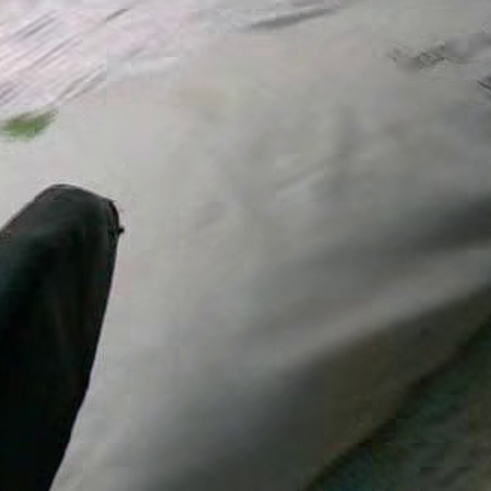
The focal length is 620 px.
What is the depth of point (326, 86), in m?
0.40
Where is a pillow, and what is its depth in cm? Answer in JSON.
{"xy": [317, 184], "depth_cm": 33.4}
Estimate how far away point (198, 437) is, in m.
0.24
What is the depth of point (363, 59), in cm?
42.5
